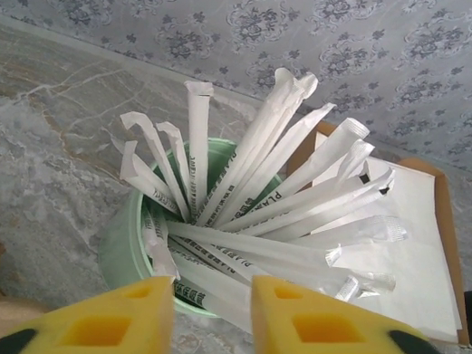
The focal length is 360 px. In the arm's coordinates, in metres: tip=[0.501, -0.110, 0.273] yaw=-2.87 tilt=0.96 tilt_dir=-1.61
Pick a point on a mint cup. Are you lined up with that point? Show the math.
Mint cup: pixel (122, 256)
Where the gripper would land if lowered vertically: (96, 319)
Error right in the picture ≈ 0.000 m
Error up in the picture ≈ 0.035 m
Picture right, in the arm's axes = (cos(yaw), sin(yaw)) = (cos(-2.87), sin(-2.87)) = (-0.963, -0.268)
Picture up, in the arm's axes = (-sin(yaw), cos(yaw)) = (0.268, -0.963)
Move = error right × picture right + error up × picture up = 0.000 × (-0.963, -0.268) + 0.035 × (0.268, -0.963) = (0.009, -0.034) m
New position = tip + move = (0.501, -0.110) + (0.009, -0.034) = (0.510, -0.144) m
Distance to move = √(0.009² + (-0.034)²) = 0.035 m
Lined up (within 0.02 m)? 0.035 ≥ 0.02, so no
